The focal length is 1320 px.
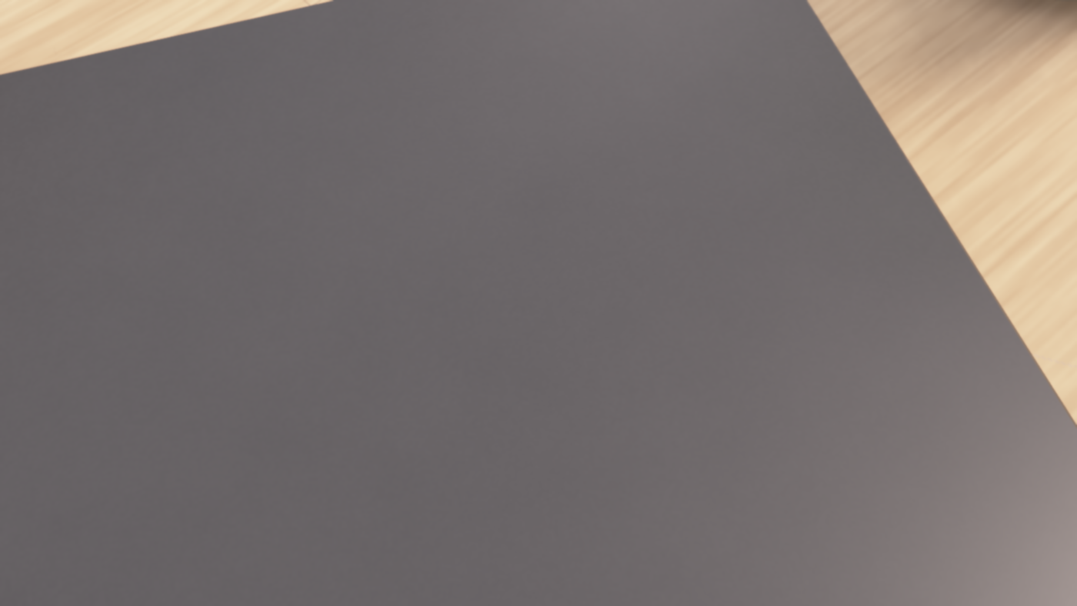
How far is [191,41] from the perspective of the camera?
22.6 cm

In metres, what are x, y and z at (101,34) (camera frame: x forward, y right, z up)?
(0.277, -0.092, 0.056)

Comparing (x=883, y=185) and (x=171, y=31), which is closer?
(x=883, y=185)

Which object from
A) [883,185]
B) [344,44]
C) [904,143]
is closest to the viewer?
[883,185]

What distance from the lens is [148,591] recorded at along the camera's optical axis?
0.165 metres

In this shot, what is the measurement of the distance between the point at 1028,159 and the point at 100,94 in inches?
6.56

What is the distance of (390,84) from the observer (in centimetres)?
21.7

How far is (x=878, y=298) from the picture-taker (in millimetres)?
188

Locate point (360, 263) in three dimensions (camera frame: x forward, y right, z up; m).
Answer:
(0.195, -0.026, 0.006)

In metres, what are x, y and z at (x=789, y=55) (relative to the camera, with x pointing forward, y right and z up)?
(0.218, 0.041, 0.041)

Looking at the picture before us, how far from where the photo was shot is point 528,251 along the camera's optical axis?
0.195 m

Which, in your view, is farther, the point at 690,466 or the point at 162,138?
the point at 162,138

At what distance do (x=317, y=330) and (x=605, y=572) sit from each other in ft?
0.181

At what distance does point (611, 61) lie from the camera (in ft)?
0.717

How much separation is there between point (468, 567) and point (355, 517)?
0.017 metres

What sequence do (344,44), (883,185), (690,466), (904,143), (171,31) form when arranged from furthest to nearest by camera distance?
(171,31) → (904,143) → (344,44) → (883,185) → (690,466)

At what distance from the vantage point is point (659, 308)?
0.188m

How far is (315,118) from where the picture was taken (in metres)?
0.214

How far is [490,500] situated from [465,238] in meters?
0.044

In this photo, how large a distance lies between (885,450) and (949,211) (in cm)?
8.1

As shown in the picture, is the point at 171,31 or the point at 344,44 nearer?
the point at 344,44

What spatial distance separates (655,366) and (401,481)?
0.126ft

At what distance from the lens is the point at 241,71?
0.724 ft
